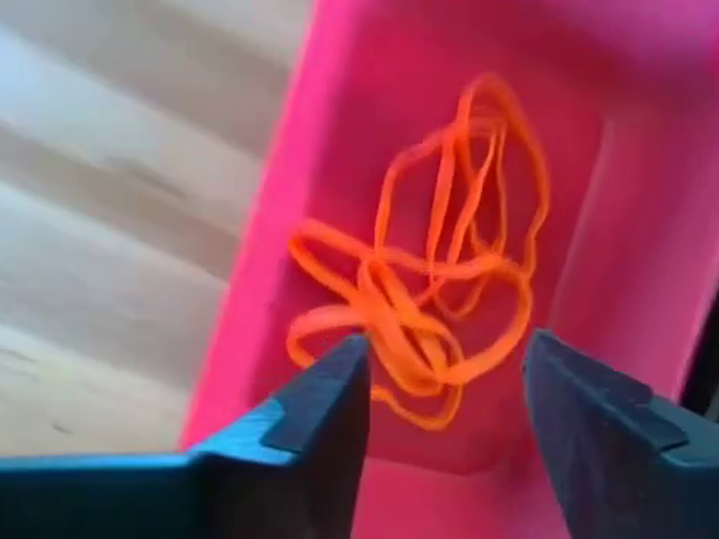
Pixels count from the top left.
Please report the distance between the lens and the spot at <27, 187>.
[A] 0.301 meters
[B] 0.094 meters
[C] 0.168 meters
[C] 0.168 meters
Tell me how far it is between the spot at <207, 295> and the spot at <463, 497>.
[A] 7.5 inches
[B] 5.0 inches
[B] 5.0 inches
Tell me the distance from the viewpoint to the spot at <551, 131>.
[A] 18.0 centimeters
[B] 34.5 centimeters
[A] 18.0 centimeters
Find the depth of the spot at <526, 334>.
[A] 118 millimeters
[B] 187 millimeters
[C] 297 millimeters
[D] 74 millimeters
[B] 187 millimeters
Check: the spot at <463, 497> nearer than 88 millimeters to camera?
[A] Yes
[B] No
[B] No
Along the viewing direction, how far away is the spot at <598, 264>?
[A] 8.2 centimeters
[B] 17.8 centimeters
[B] 17.8 centimeters
